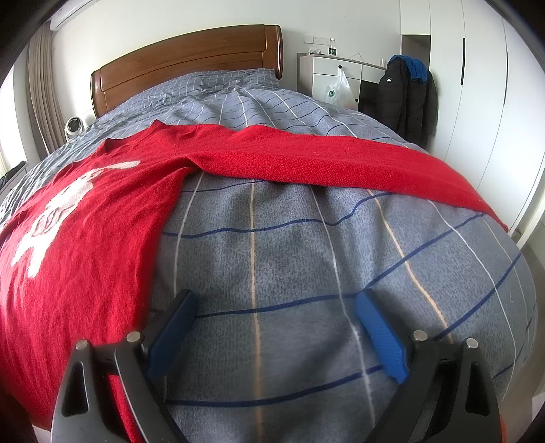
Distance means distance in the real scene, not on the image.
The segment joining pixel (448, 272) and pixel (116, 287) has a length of 0.19 metres.
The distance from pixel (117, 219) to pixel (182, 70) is 1.93 metres.
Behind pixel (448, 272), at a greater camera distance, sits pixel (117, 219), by 0.04 metres.
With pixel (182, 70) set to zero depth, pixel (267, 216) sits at -1.14 metres.
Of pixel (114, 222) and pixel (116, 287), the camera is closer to pixel (116, 287).
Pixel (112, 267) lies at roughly 0.10 metres from the camera.
